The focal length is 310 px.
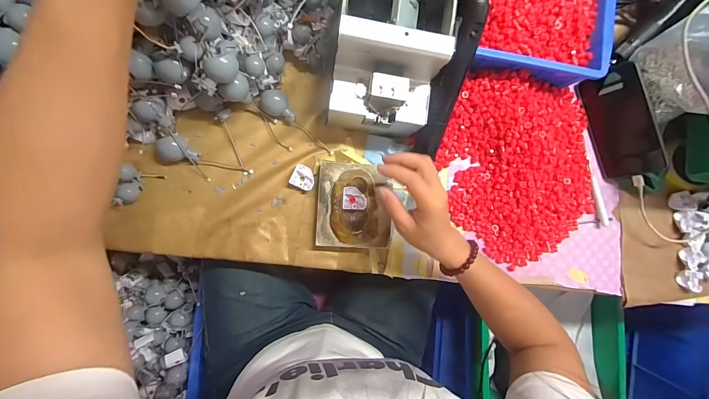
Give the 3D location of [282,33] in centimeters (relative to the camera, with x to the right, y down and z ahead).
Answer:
(-9.5, -22.0, 41.0)

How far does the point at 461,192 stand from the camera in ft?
1.535

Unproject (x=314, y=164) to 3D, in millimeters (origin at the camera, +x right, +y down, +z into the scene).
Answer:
(-58, -50, 443)

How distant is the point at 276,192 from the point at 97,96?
0.864ft

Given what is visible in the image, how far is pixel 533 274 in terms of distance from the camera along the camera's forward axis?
19.43 inches

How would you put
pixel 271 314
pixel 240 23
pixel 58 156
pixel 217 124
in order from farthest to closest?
1. pixel 271 314
2. pixel 217 124
3. pixel 240 23
4. pixel 58 156

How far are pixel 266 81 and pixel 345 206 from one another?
194mm

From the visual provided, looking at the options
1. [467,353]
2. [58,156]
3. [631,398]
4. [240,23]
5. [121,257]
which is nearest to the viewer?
[58,156]

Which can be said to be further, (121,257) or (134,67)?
(121,257)

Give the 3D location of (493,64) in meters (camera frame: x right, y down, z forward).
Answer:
(0.198, -0.193, 0.442)

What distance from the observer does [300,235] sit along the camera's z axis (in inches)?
17.48

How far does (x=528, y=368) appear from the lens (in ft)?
1.257

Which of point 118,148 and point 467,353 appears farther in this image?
point 467,353

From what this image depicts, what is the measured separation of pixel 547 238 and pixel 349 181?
1.063ft

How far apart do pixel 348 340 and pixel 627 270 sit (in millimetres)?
474

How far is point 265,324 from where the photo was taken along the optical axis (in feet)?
1.677

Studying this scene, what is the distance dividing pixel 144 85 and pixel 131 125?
53mm

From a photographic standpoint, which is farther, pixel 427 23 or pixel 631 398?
pixel 631 398

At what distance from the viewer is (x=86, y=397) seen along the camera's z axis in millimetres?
174

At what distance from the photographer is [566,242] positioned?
493 millimetres

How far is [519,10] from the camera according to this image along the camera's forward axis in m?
0.419

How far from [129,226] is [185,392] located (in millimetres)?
381

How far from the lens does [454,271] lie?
0.367m
